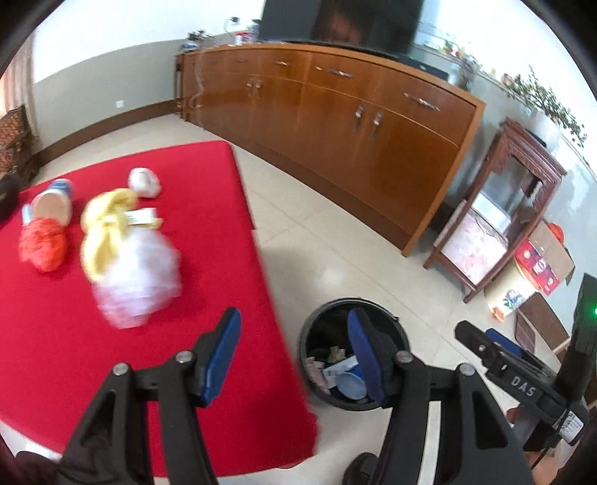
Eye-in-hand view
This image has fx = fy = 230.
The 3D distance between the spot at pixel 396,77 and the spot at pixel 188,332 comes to ninety-seven centimetres.
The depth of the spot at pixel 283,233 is ninety-four centimetres.
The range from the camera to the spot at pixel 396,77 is sixty centimetres.
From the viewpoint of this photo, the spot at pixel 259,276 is twenty-two centimetres away.
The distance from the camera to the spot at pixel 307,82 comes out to eighty-six centimetres.
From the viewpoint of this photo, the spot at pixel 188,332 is seventeen centimetres away.
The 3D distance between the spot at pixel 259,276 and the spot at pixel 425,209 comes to eighty-four centimetres.
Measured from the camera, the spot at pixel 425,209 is eighty centimetres away.
